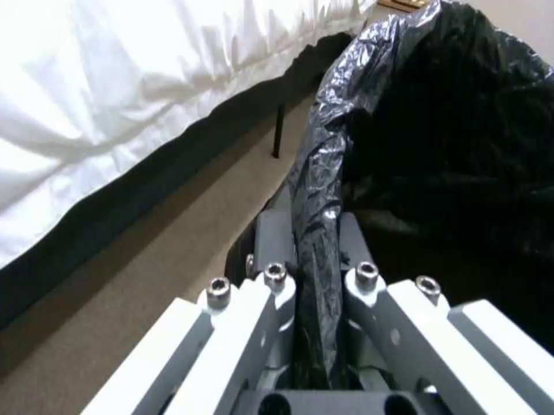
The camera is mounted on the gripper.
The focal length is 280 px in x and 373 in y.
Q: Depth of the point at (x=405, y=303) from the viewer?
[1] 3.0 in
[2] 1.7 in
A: 1
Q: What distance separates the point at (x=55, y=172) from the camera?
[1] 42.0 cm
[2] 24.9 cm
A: 2
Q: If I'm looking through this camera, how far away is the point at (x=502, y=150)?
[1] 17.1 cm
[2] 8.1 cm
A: 1
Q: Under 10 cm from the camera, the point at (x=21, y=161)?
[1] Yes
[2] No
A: 2
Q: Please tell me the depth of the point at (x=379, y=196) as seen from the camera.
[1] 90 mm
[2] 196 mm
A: 2
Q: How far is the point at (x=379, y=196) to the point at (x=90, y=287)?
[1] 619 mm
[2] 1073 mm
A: 1
